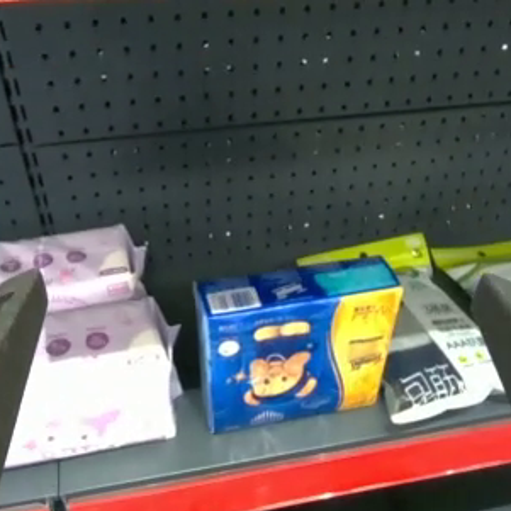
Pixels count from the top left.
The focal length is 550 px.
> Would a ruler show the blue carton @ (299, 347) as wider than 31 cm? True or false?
false
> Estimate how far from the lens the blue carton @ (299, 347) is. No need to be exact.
0.45 m
